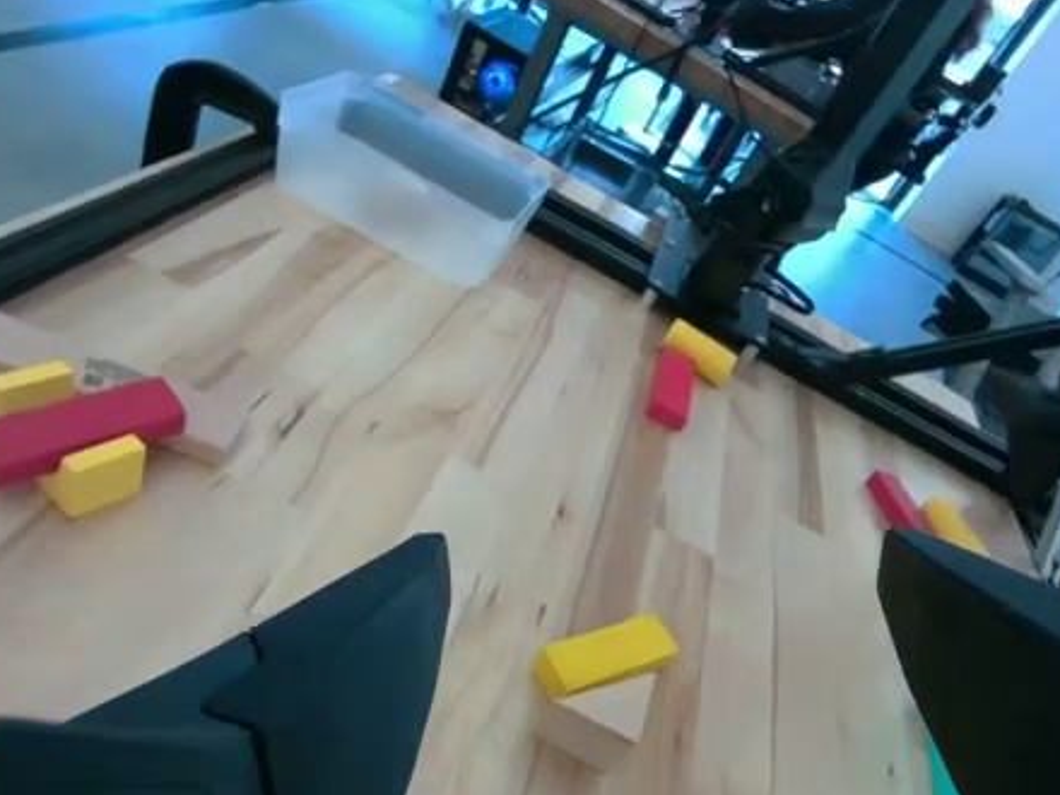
### If paper is unrolled rightward across the image from beyond both, which of the red block located at (20, 444) or the yellow block located at (620, 651) vanishes under it second?
the yellow block

### If the red block located at (20, 444) and the yellow block located at (620, 651) swapped places, which one would move leftward in the picture, the yellow block located at (620, 651) or the red block located at (20, 444)?
the yellow block

